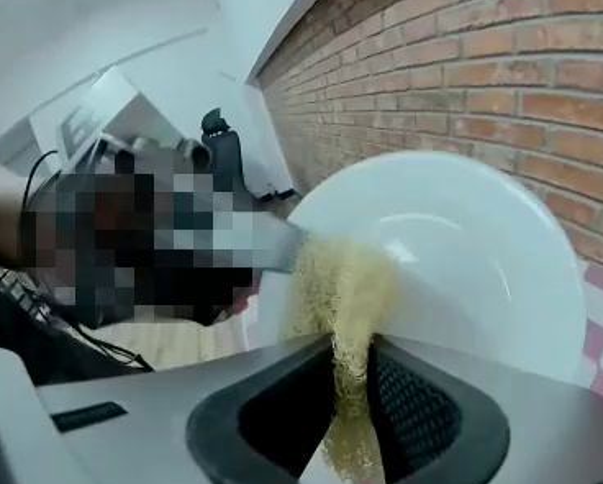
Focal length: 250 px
how far apart pixel 343,18 and pixel 222,132
Report lengths in m.
Going straight from pixel 343,18 to pixel 222,132 covers 1.410 m.
How far into the scene is pixel 222,132, counting from the camera? Report lengths in m.
From the lens, pixel 222,132 is about 1.822 m away.
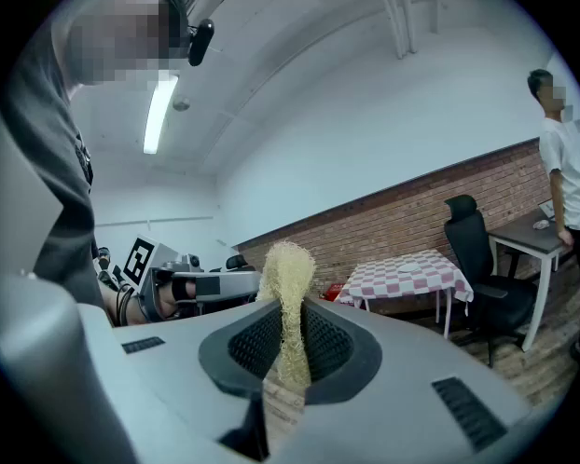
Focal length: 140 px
how far apart pixel 279,200 and pixel 185,156
Report lengths in m.
Going straight from pixel 279,200 to pixel 185,156 covers 2.084 m.
How far into the scene is pixel 404,238, counting from the camera? Report lengths in m.
From the lens, pixel 404,238 is about 1.150 m away.
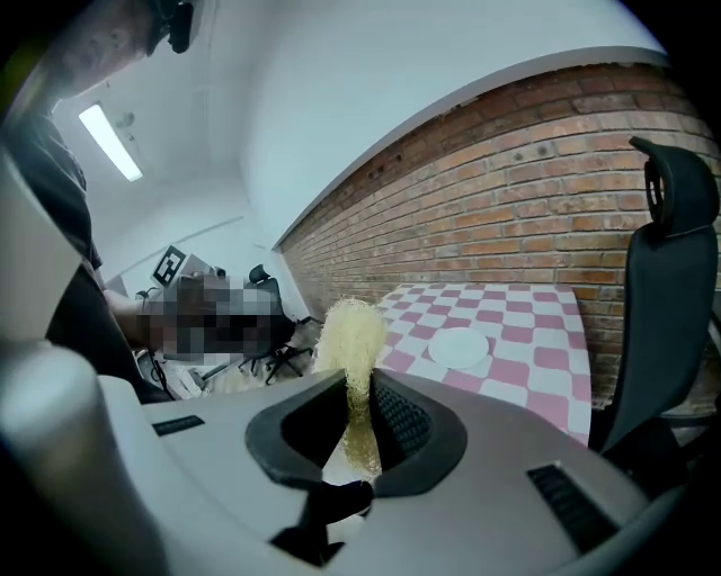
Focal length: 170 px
how far apart pixel 468,345 and pixel 384,171
Report lengths in m.
Going straight from pixel 468,345 to pixel 384,171 covers 0.812 m.
How far into the scene is pixel 377,275, counting from the camera? Report lengths in m.
From the lens, pixel 377,275 is about 1.119 m away.
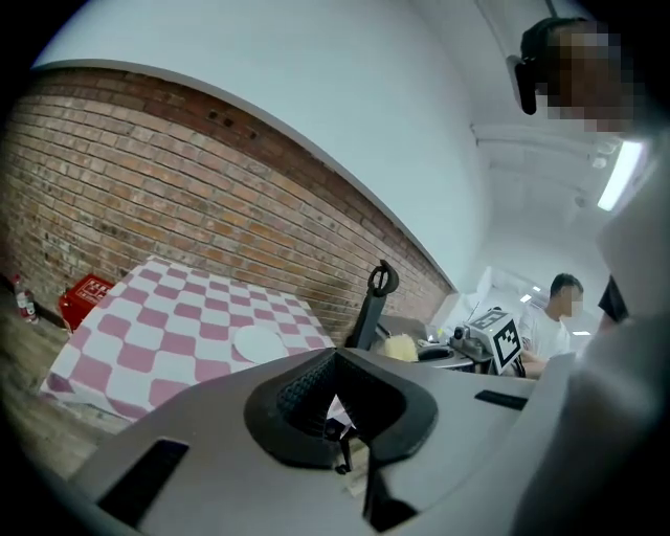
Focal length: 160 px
how far apart pixel 284,350 and pixel 326,298
Report lengths in m.
Going straight from pixel 284,350 to pixel 326,298 covers 0.562 m.
How far into the scene is pixel 265,142, counting from the camera? Report lengths in m.
From the lens, pixel 265,142 is about 0.526 m away.
